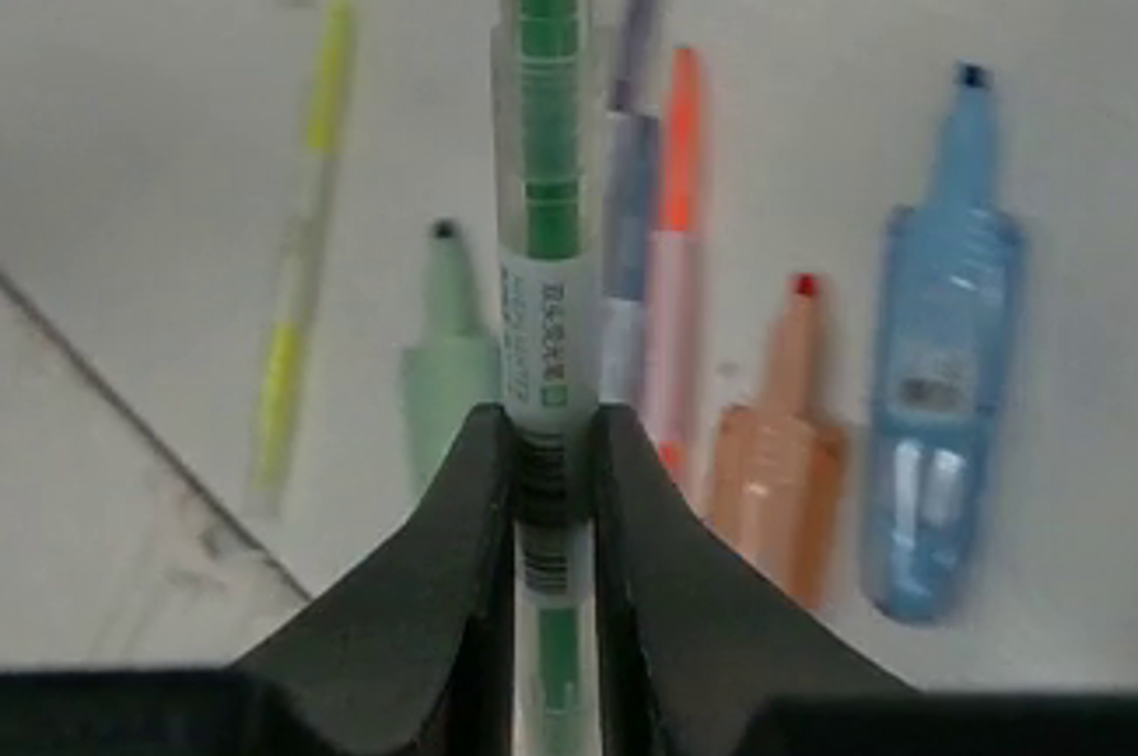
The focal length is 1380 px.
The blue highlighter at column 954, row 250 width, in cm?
2.7 cm

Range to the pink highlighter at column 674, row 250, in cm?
31.7 cm

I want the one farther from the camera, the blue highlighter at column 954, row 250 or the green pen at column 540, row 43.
the blue highlighter

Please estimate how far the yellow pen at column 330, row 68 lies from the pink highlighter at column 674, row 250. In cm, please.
12.4 cm

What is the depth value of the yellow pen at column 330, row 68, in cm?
38.5 cm

